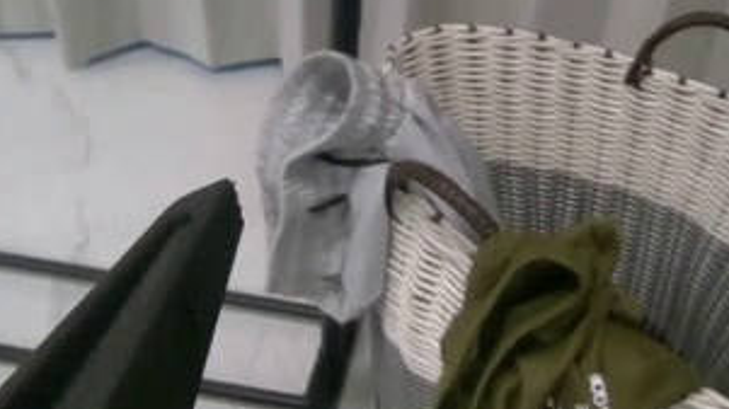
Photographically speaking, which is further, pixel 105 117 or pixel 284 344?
pixel 105 117

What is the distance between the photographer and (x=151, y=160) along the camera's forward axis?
4.224ft

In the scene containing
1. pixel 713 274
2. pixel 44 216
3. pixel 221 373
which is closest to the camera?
pixel 713 274

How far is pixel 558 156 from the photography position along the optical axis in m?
0.78

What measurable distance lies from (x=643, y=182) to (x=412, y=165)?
35.0 centimetres

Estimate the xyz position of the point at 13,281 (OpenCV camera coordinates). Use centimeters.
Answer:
(-45.1, 10.2, 107.5)

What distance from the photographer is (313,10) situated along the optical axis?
52.59 inches

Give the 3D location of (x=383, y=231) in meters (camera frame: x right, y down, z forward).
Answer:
(0.015, 0.018, 0.530)

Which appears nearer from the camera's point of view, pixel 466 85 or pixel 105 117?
pixel 466 85

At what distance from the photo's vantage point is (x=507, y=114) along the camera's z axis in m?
0.79

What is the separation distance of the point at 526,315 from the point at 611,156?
1.227 feet

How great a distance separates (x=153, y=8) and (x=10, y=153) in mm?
373

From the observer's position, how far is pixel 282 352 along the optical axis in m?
1.00

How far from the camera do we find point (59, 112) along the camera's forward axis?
1368 mm

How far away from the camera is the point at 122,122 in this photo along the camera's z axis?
1.36 m

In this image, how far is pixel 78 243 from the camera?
1138 mm

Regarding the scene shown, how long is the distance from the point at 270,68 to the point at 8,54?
1.514ft

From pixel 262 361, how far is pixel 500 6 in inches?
28.33

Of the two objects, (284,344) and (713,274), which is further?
(284,344)

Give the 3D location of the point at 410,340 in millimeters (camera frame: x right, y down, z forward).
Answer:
(36, 101, 578)

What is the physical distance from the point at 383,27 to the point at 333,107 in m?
0.83

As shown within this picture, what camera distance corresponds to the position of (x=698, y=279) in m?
0.73

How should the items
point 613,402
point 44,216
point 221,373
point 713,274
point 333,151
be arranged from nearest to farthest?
point 613,402 → point 333,151 → point 713,274 → point 221,373 → point 44,216
